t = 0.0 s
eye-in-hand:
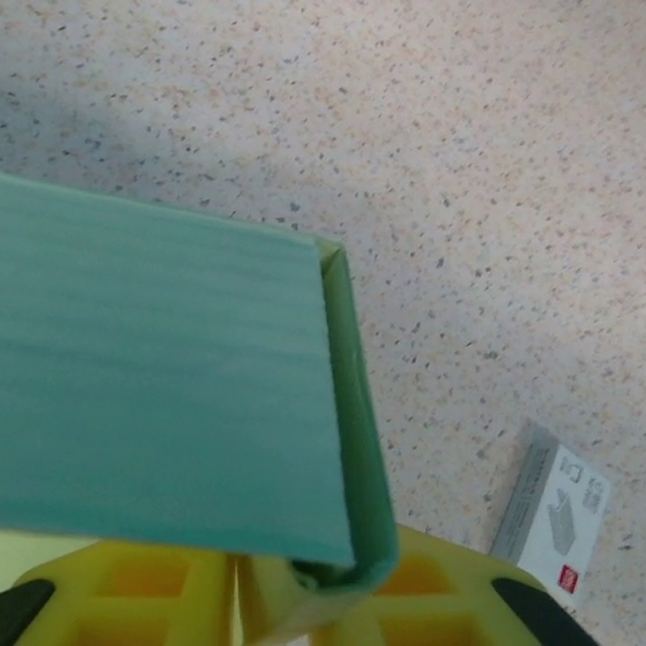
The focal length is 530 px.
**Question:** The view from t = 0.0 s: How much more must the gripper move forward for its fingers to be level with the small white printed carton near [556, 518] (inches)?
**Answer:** roughly 3.3 inches

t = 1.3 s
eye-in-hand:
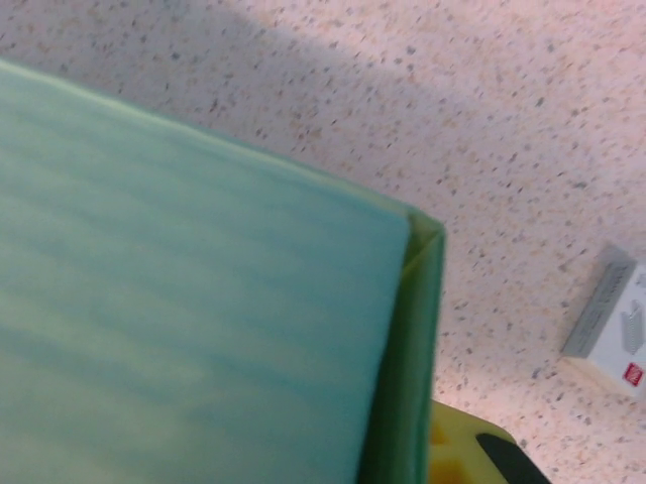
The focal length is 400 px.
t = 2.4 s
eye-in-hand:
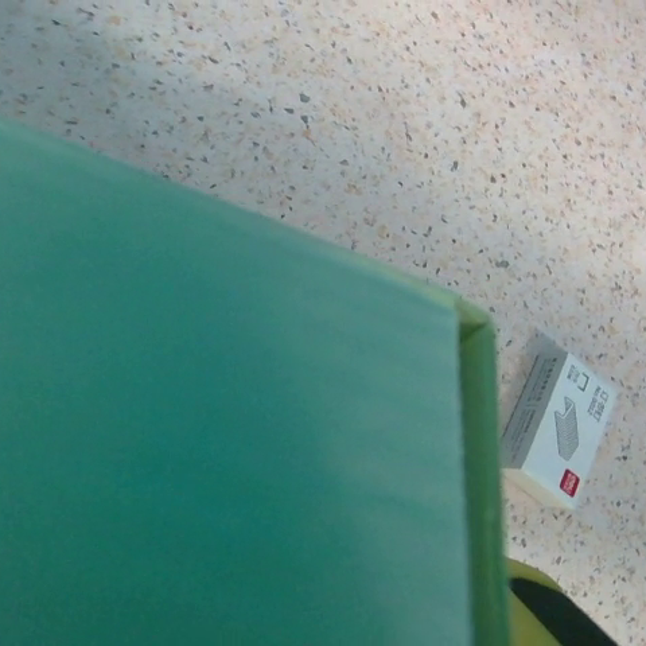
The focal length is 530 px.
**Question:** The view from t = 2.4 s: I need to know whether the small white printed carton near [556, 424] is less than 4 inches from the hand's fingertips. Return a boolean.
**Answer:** false

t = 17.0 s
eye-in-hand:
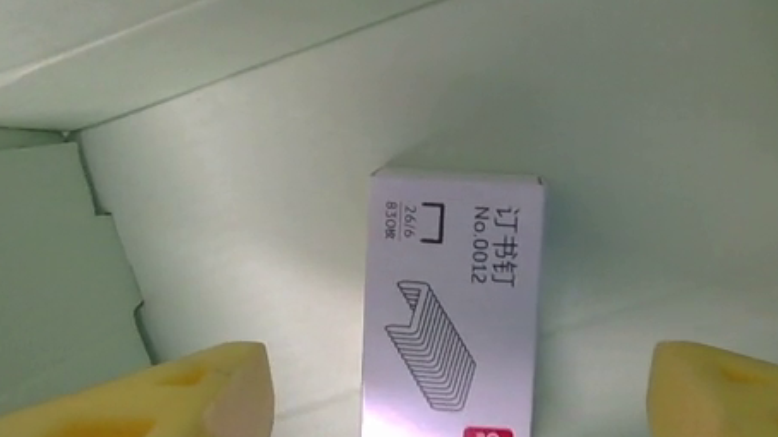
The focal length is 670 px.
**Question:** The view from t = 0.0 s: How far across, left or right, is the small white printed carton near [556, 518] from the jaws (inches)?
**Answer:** 4.5 inches to the right

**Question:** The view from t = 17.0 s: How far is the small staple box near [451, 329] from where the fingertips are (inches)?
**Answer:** roughly 0.8 inches

